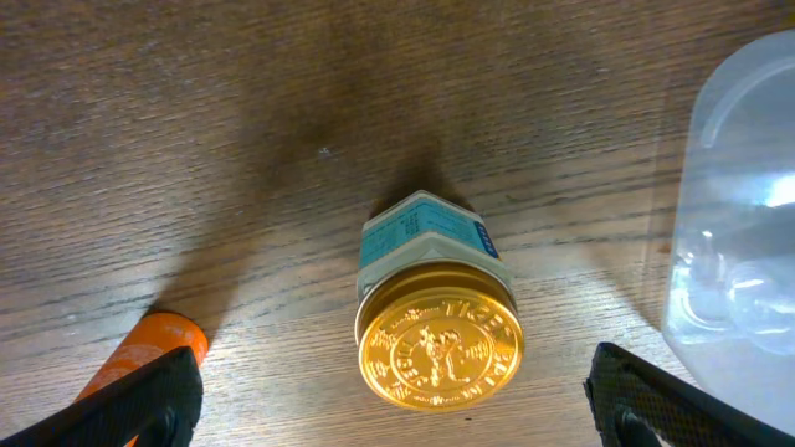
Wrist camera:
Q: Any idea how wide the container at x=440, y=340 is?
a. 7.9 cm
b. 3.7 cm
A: b
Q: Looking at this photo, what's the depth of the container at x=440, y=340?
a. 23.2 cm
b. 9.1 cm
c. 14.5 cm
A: b
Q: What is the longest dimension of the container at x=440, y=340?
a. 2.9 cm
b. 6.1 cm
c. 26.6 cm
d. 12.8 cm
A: b
